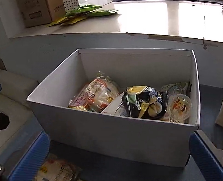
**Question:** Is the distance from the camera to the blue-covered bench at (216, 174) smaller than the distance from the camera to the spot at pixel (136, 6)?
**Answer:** Yes

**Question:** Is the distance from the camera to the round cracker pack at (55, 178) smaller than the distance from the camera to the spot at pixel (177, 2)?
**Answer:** Yes

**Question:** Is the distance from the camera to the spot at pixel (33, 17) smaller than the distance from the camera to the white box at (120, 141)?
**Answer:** No

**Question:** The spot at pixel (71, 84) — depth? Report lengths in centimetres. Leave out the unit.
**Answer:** 41.7

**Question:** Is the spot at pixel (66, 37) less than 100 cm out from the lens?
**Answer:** Yes

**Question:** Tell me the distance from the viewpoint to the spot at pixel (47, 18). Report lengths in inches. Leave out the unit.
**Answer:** 29.2

